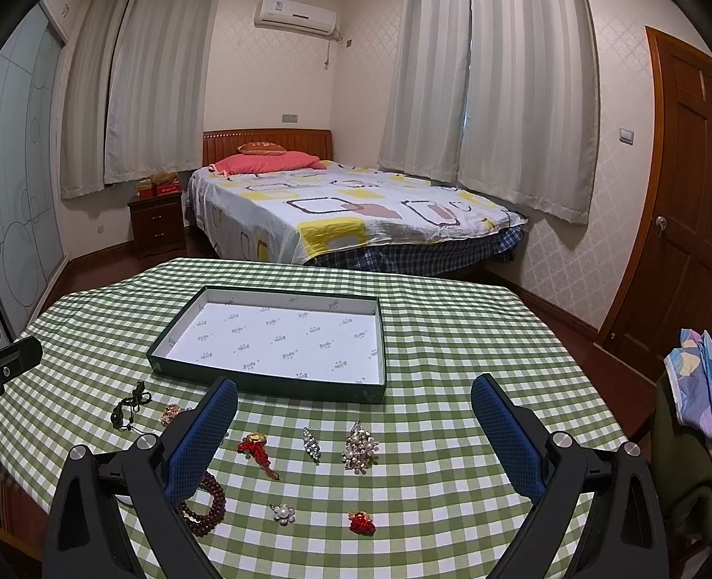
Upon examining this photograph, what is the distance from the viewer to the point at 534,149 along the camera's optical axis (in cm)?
127.4

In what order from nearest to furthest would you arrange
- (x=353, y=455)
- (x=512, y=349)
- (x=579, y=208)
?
(x=353, y=455) < (x=512, y=349) < (x=579, y=208)

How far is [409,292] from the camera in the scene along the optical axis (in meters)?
0.636

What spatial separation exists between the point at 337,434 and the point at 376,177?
6.250 feet

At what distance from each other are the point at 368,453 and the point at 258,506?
126 millimetres

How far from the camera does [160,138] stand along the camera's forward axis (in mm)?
1745

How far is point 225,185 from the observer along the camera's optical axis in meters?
1.427

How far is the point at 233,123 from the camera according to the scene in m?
2.188

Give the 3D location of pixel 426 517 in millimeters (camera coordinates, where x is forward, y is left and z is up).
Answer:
(203, -66, -212)

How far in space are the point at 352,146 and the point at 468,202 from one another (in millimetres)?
1628

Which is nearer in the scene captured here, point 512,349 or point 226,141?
point 512,349

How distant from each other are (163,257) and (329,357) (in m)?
2.091

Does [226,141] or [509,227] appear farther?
[226,141]

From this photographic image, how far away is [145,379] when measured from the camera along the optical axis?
1.032 ft

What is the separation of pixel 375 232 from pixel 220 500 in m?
0.788

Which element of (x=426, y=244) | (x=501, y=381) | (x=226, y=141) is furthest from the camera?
(x=226, y=141)

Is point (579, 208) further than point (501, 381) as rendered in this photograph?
Yes

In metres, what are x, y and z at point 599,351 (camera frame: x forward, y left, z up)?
(1.221, -1.434, -0.351)

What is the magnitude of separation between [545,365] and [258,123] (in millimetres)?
2885

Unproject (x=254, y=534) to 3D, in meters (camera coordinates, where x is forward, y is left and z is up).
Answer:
(0.175, 0.090, -0.215)

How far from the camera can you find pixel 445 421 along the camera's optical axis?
313 millimetres

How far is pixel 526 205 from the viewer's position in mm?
1437

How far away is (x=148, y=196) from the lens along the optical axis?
5.822 feet
